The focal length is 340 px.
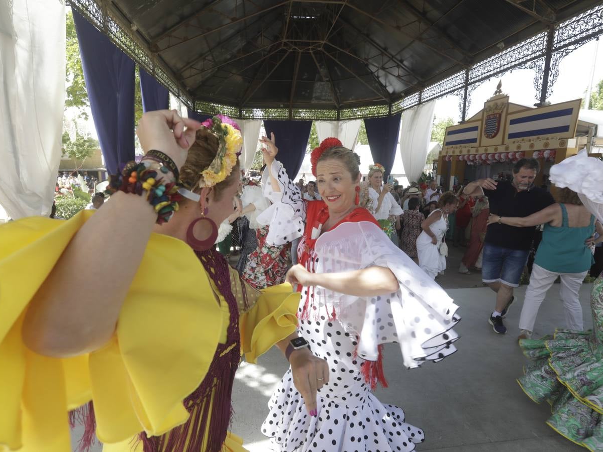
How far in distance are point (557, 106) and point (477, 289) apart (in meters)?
4.62

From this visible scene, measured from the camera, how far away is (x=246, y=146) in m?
13.3

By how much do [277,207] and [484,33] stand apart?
7849 millimetres

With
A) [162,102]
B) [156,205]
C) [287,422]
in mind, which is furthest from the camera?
[162,102]

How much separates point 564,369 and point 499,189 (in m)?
2.05

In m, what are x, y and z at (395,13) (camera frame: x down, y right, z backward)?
(-5.15, 2.27, -8.25)

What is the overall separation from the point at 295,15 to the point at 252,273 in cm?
813

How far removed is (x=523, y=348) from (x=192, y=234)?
3.20 m

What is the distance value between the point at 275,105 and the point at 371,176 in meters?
8.39

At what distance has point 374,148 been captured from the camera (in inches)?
524

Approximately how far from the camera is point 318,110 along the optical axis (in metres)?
13.2

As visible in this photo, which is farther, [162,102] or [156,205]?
[162,102]

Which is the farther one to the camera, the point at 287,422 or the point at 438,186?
the point at 438,186

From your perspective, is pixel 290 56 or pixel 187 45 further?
pixel 290 56

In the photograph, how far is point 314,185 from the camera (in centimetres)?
953

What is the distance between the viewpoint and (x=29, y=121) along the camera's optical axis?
2.86m

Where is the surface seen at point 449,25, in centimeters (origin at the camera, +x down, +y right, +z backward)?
(-464, 341, -793)

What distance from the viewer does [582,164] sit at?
221cm

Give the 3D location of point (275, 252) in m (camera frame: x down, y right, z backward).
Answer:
(0.34, -0.34, -4.19)

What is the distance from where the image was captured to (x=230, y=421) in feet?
3.84

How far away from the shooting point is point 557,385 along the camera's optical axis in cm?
263

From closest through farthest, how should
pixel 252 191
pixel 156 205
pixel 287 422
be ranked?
pixel 156 205 → pixel 287 422 → pixel 252 191

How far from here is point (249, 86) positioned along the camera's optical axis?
12.0 metres
